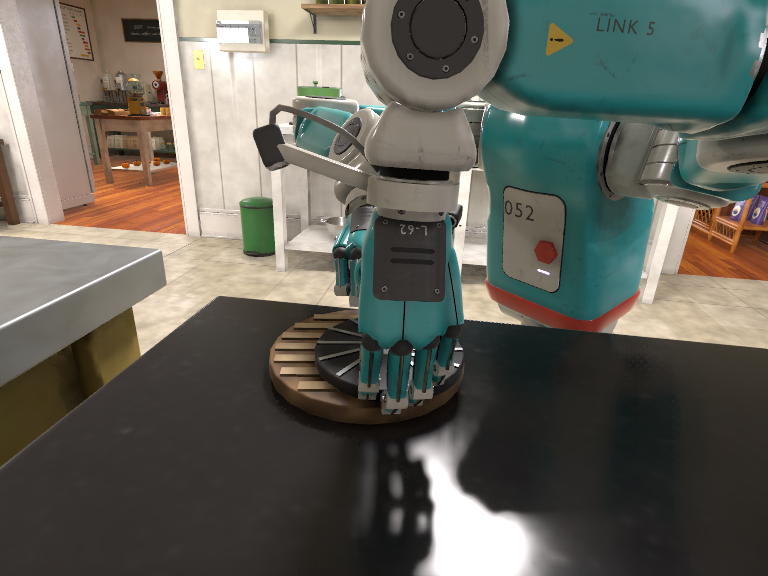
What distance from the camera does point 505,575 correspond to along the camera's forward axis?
0.184 meters

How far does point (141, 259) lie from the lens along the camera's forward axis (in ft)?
1.419

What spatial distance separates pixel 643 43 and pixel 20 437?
1.590ft

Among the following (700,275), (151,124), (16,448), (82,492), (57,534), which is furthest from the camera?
(151,124)

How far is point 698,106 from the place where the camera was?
0.637 ft

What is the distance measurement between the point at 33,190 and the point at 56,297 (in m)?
4.274

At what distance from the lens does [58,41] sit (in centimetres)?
392.7

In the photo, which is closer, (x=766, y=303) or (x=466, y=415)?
(x=466, y=415)

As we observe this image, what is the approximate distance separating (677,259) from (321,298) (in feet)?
7.936

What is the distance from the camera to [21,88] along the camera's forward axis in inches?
134.75

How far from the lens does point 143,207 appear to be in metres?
4.455

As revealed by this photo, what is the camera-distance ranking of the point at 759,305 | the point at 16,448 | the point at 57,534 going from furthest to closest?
1. the point at 759,305
2. the point at 16,448
3. the point at 57,534

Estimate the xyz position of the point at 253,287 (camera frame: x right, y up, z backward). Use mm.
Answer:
(-759, 3, -2675)

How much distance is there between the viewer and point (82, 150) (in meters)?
4.283

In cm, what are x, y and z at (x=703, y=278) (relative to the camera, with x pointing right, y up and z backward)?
(215.6, 6.4, -310.4)

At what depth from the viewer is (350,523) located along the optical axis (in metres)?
0.204

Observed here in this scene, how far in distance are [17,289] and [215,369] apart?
18.0 centimetres

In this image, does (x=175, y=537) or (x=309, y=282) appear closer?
(x=175, y=537)

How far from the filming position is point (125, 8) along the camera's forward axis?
7.248m

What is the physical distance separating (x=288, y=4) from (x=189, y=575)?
3.396 metres

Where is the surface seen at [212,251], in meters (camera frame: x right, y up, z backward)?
(-1.218, 0.259, -3.267)

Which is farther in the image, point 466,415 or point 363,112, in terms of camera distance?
point 363,112

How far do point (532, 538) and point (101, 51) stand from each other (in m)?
9.591
